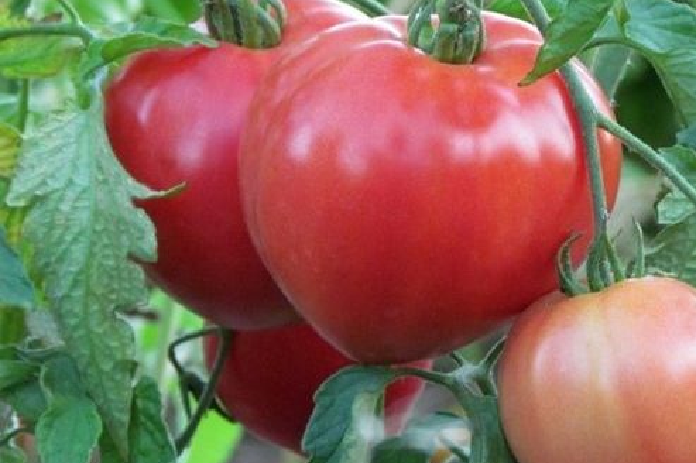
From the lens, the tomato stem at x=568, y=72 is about 720 mm away.
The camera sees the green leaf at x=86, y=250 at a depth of 734 mm.
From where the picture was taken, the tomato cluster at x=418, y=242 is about 704 mm away.
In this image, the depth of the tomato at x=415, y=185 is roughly 700 mm.
